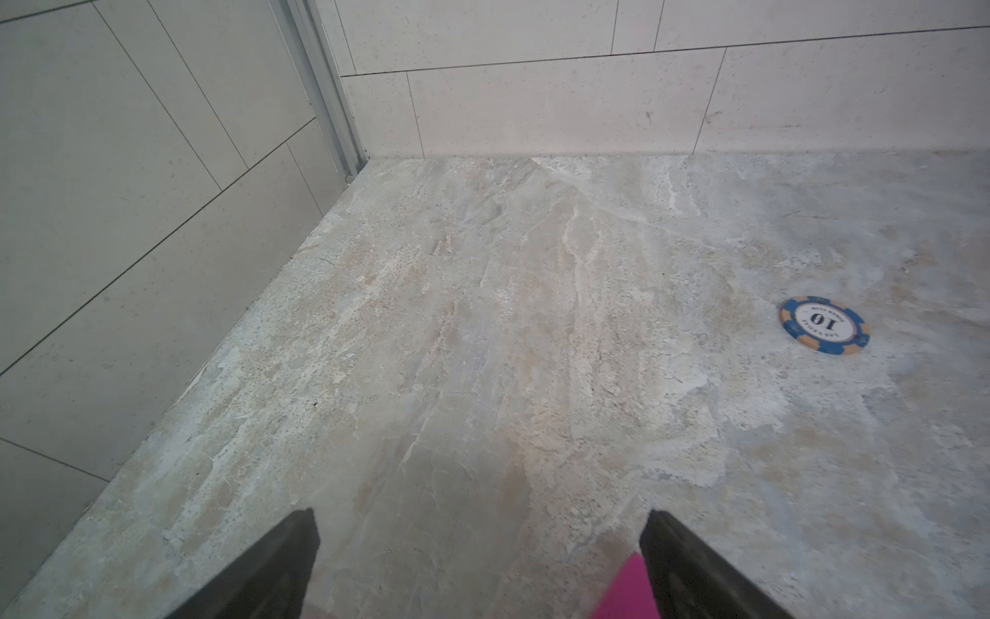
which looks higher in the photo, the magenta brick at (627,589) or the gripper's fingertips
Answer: the gripper's fingertips
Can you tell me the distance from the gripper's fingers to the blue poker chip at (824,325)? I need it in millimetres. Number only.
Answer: 232
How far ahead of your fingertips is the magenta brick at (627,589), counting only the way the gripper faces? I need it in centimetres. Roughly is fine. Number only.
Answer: 1
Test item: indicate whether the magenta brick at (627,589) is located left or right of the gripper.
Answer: right
